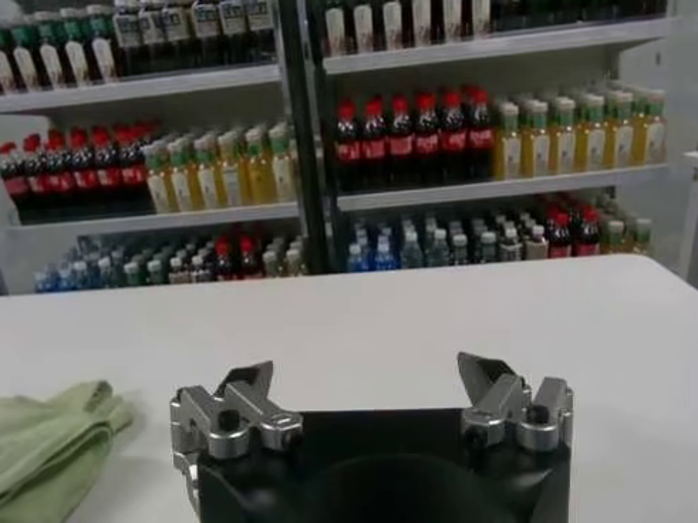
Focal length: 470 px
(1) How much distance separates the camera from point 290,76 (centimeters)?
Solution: The depth is 117.5 cm.
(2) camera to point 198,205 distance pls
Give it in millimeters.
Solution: Somewhere near 1410 mm.
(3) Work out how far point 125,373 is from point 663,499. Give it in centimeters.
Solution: It's about 44.7 cm.
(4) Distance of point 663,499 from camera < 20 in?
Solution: Yes.
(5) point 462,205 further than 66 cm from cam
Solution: Yes.
